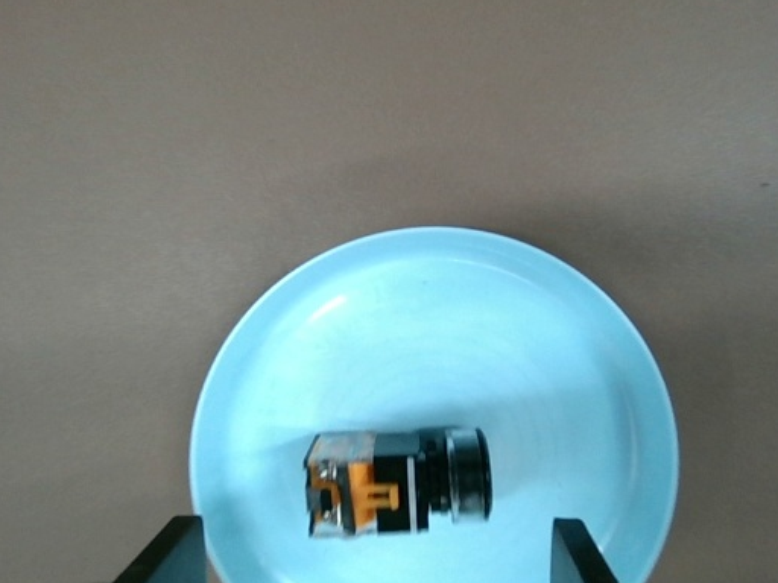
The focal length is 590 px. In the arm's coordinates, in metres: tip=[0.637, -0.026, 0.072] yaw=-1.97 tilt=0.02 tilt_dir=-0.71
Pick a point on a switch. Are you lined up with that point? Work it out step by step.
Switch: pixel (395, 482)
Spot straight below the gripper: (385, 497)
Error right in the image ≈ 0.003 m
Error up in the image ≈ 0.006 m
Image right, in the arm's axes = (cos(yaw), sin(yaw)) = (cos(-1.97), sin(-1.97)) = (-0.389, -0.921)
Image up, in the arm's axes = (-sin(yaw), cos(yaw)) = (0.921, -0.389)
Move = error right × image right + error up × image up = 0.003 × (-0.389, -0.921) + 0.006 × (0.921, -0.389) = (0.004, -0.005) m
Target = tip + move = (0.637, -0.026) + (0.004, -0.005) = (0.641, -0.031) m
Distance to move = √(0.004² + (-0.005)²) = 0.006 m
Lined up (within 0.02 m)? 0.006 < 0.02, so yes
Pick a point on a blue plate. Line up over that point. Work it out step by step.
Blue plate: pixel (561, 339)
Spot straight below the gripper: (385, 497)
Error right in the image ≈ 0.068 m
Error up in the image ≈ 0.053 m
Image right, in the arm's axes = (cos(yaw), sin(yaw)) = (cos(-1.97), sin(-1.97)) = (-0.389, -0.921)
Image up, in the arm's axes = (-sin(yaw), cos(yaw)) = (0.921, -0.389)
Move = error right × image right + error up × image up = 0.068 × (-0.389, -0.921) + 0.053 × (0.921, -0.389) = (0.022, -0.083) m
Target = tip + move = (0.637, -0.026) + (0.022, -0.083) = (0.659, -0.109) m
Distance to move = √(0.022² + (-0.083)²) = 0.086 m
Lined up already (within 0.02 m)? 0.086 ≥ 0.02, so no
